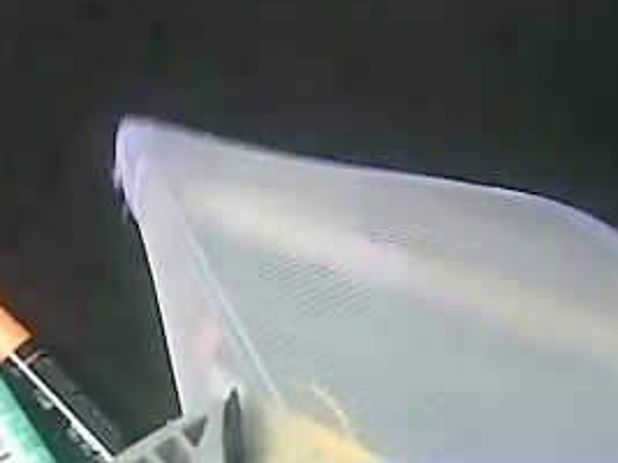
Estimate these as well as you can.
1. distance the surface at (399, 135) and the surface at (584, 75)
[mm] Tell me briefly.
I'd say 61 millimeters.
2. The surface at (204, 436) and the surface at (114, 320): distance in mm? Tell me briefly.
It's about 155 millimeters.
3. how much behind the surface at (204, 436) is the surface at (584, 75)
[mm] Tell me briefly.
Looks like 186 millimeters.
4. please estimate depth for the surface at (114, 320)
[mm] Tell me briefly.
Estimated at 279 millimeters.
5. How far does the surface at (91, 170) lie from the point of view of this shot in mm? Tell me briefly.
285 millimeters from the camera.
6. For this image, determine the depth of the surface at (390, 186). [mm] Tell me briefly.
It's 278 millimeters away.
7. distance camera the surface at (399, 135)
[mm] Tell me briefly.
301 millimeters.
